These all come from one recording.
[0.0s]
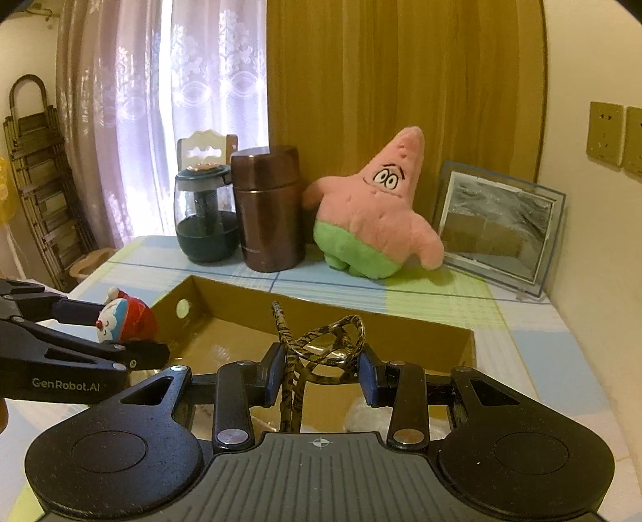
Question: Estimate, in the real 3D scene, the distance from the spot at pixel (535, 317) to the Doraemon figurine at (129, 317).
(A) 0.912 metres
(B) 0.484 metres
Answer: B

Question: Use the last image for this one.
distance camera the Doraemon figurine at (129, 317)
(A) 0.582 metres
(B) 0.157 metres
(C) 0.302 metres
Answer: B

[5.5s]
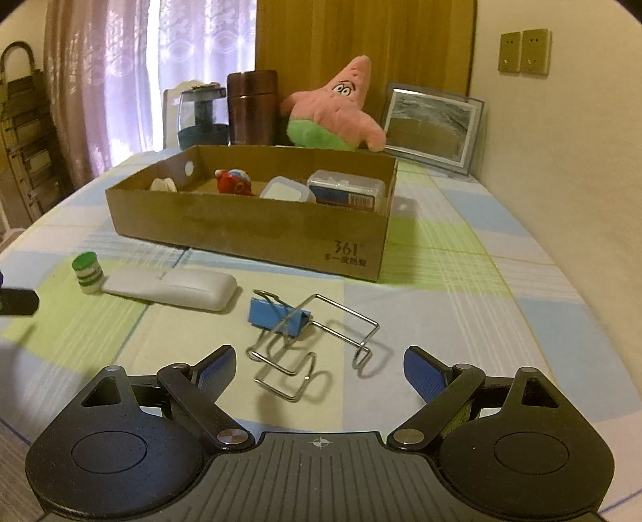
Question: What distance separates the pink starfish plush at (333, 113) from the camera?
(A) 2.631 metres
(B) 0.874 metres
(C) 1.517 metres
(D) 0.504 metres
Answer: D

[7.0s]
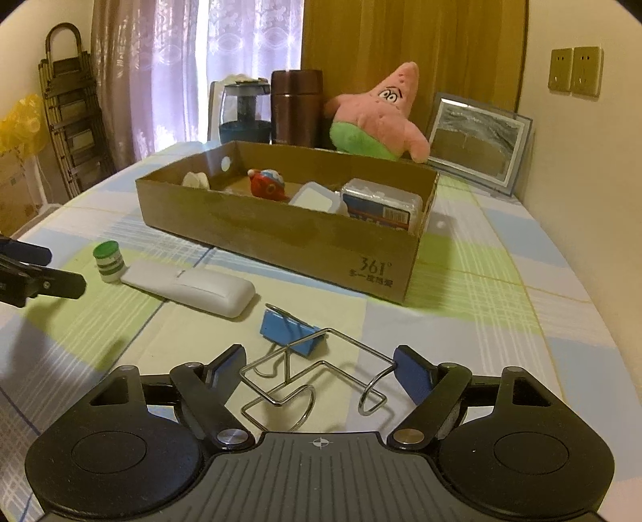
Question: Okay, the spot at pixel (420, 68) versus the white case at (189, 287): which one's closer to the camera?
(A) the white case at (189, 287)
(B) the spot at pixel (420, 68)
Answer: A

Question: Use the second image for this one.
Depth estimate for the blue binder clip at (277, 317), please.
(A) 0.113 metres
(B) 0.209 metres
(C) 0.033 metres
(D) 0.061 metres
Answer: B

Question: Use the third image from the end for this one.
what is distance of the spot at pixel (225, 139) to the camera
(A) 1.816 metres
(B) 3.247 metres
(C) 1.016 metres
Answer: C

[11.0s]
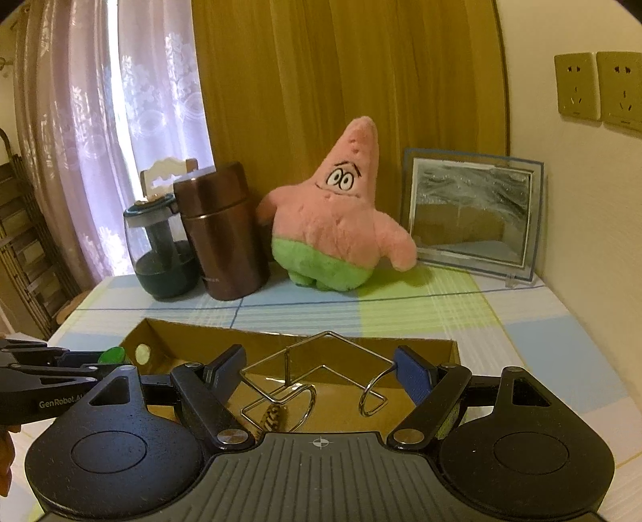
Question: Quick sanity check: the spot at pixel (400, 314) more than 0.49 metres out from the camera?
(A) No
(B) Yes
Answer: A

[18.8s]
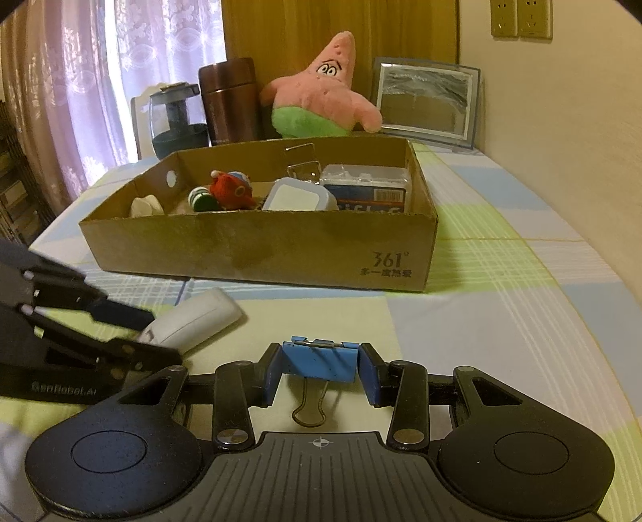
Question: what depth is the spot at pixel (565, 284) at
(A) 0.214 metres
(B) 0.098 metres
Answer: A

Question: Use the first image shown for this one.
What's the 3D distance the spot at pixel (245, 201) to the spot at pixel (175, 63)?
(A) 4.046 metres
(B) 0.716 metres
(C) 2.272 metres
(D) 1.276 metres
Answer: D

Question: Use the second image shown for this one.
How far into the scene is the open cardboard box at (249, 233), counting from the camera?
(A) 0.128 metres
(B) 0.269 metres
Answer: B

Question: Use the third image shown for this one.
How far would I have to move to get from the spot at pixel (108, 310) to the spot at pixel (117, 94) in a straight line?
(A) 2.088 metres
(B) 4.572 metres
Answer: A

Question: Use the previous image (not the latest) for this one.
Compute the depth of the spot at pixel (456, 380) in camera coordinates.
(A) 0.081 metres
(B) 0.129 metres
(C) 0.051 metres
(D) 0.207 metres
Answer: A

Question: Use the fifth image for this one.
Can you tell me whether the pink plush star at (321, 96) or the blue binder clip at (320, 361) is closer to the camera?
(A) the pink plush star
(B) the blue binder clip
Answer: B

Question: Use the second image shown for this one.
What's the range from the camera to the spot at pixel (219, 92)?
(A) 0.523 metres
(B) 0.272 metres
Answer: A

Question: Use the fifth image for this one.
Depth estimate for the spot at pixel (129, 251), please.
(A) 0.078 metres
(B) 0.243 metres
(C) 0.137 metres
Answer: B

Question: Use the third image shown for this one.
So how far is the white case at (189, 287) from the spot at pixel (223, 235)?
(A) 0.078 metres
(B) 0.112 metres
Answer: A

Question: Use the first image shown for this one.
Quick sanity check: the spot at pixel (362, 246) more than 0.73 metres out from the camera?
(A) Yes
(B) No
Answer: B

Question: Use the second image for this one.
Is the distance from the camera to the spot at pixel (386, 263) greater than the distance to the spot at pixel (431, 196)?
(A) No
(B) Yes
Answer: A

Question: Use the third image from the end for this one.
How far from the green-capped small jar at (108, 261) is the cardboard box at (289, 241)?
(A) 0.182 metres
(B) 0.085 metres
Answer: A

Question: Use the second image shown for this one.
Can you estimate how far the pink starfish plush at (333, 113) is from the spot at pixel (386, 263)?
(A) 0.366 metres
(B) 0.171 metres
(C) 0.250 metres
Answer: A

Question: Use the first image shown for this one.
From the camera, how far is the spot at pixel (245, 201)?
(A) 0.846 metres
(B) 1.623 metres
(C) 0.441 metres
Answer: C

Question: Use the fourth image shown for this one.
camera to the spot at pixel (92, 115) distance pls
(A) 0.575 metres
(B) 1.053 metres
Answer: B

